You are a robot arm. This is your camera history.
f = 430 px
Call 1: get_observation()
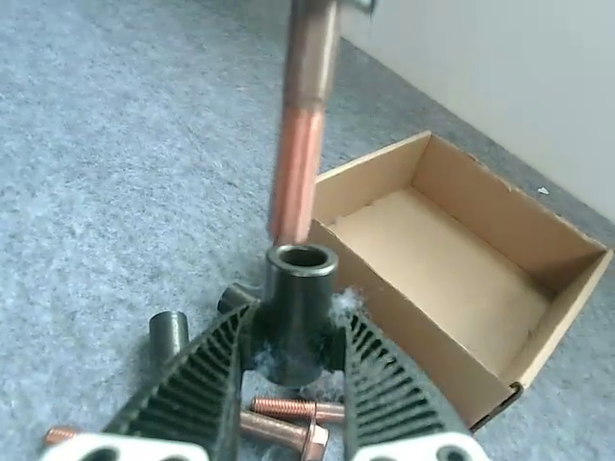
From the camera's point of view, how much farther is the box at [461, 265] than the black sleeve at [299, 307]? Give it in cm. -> roughly 20.3 cm
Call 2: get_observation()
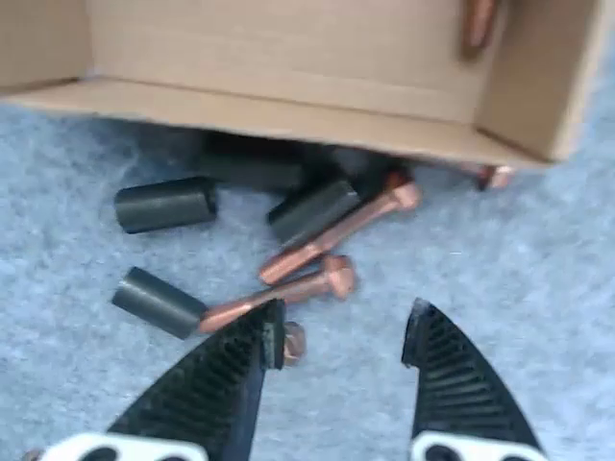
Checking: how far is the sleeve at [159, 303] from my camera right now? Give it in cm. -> roughly 17.7 cm
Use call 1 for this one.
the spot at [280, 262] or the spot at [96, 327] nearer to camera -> the spot at [280, 262]
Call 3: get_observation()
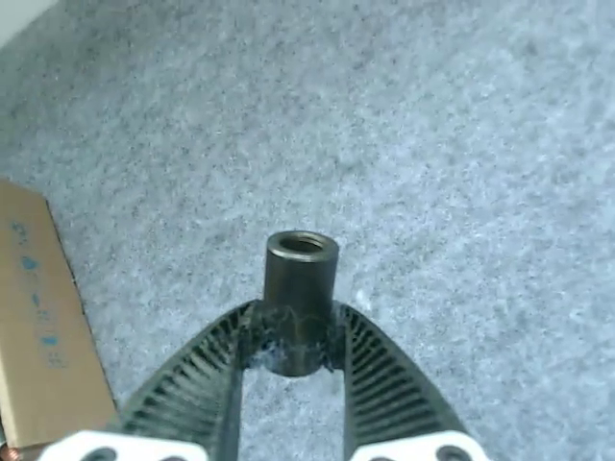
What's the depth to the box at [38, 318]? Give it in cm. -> roughly 19.9 cm
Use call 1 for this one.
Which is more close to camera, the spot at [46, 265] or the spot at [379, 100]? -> the spot at [46, 265]
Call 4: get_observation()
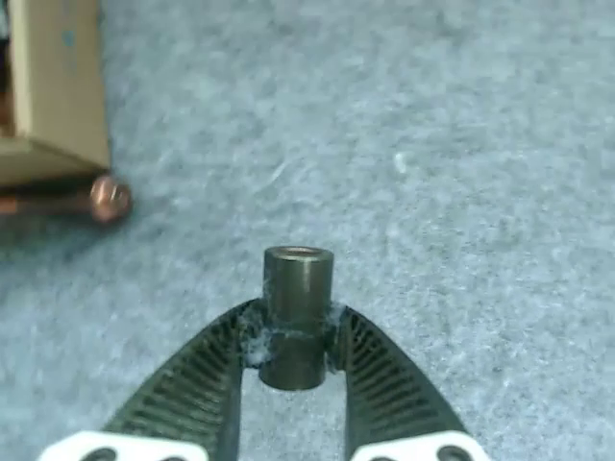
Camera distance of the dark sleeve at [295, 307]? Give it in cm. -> roughly 10.5 cm
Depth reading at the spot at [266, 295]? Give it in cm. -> roughly 10.9 cm
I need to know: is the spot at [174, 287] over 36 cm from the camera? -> no
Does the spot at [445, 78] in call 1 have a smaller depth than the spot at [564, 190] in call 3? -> no
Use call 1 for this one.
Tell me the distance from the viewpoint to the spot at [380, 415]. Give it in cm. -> roughly 8.4 cm
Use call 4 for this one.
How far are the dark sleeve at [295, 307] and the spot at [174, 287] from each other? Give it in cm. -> roughly 10.3 cm
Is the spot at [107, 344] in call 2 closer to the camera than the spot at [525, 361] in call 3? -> no
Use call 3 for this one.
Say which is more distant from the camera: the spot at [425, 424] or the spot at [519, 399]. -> the spot at [519, 399]
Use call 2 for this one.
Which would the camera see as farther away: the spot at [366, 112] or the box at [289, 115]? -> the spot at [366, 112]
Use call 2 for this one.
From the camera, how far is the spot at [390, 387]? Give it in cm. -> roughly 21.0 cm
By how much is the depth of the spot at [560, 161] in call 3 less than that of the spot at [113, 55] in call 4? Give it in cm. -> 2.6 cm
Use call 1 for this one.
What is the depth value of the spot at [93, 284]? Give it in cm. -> roughly 22.8 cm
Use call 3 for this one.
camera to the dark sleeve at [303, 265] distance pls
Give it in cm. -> roughly 10.4 cm
